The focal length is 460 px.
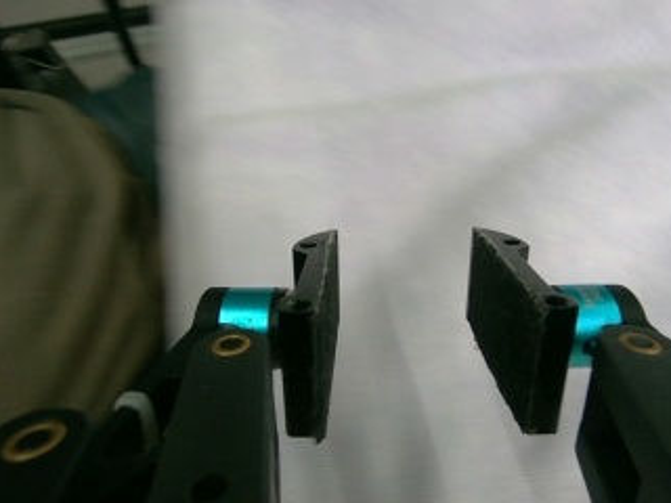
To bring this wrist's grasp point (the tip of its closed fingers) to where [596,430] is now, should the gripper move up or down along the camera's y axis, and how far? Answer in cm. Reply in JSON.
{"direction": "down", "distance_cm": 2.1}

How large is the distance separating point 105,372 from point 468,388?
0.188 metres

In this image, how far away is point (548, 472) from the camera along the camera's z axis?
126 mm

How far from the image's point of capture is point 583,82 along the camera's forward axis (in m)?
0.200

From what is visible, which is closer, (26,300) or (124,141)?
(26,300)

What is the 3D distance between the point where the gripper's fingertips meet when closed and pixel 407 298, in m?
0.047

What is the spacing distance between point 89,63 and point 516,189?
4.211 ft

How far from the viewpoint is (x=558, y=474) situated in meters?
0.126

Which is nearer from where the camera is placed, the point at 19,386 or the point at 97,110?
the point at 19,386

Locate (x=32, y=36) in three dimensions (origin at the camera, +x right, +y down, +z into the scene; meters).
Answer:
(-0.660, -0.470, 1.022)

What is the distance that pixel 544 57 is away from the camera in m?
0.210

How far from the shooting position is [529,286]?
0.077 m

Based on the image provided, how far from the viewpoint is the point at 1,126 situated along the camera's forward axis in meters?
0.254

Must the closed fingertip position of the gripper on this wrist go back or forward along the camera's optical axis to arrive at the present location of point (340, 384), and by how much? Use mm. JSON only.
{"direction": "forward", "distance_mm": 32}

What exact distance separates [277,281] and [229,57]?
0.129 metres

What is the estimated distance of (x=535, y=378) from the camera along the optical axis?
74 mm

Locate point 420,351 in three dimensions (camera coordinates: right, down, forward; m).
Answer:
(0.028, 0.032, 0.147)

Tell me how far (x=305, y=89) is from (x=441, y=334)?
0.131m

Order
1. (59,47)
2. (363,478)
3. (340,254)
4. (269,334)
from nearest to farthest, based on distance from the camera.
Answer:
(269,334) → (363,478) → (340,254) → (59,47)

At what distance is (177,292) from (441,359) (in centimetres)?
9.6

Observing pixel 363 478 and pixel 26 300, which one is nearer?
pixel 363 478

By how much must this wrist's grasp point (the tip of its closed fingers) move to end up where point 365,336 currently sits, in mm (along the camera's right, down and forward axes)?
(-4, 22, 39)

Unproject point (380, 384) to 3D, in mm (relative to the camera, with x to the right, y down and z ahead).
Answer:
(14, 42, 143)

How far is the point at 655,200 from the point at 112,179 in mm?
283

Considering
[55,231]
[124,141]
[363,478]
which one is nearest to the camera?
[363,478]

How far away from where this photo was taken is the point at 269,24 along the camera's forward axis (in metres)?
0.240

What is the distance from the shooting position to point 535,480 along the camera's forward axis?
0.126 m
